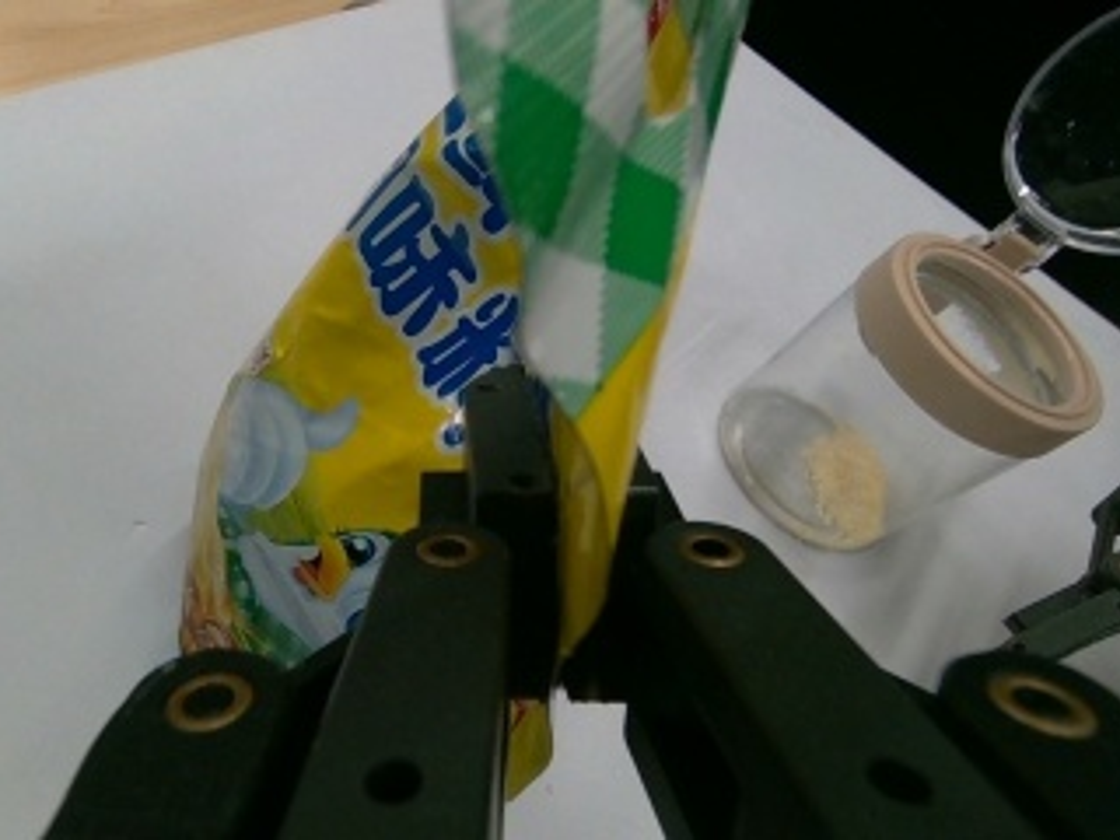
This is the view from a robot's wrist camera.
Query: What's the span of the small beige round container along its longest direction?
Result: approximately 0.115 metres
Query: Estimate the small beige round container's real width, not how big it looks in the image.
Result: approximately 0.071 metres
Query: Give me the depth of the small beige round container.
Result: approximately 0.223 metres
